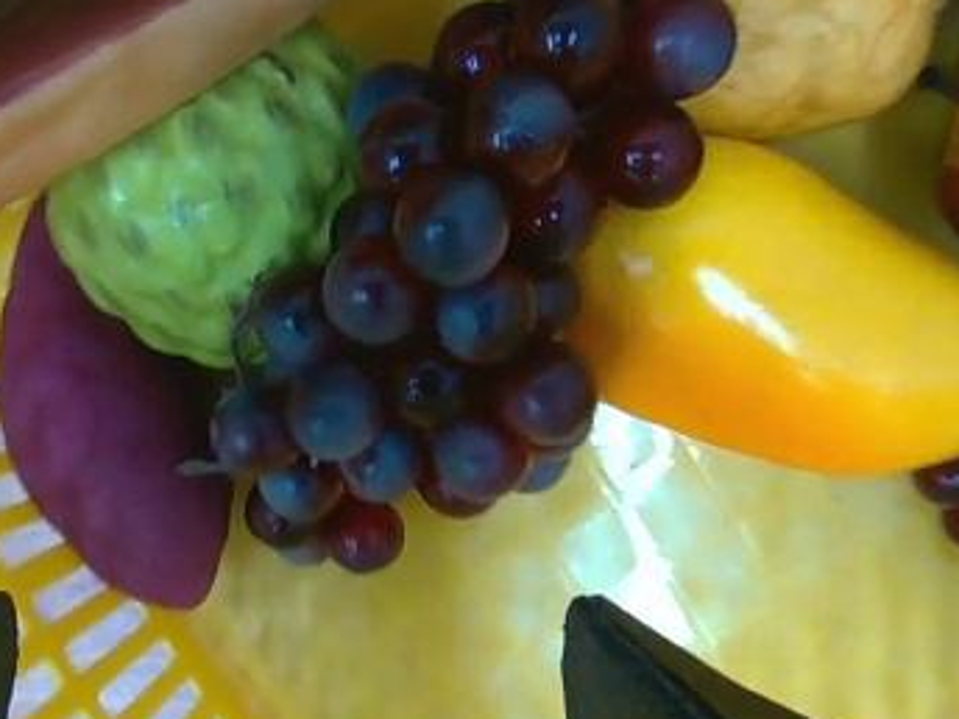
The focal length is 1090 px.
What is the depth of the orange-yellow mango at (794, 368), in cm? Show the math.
Physical span ≈ 5.4 cm
Edge pixels: (751, 455), (872, 213)
Span in the image = √((872 - 751)² + (455 - 213)²) = 271 px
Distance from the camera = focal length × physical span / span in the image = 1090 × 5.4 / 271 = 21.7 cm
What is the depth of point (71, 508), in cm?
26.6
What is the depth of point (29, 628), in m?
0.25
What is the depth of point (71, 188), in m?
0.22
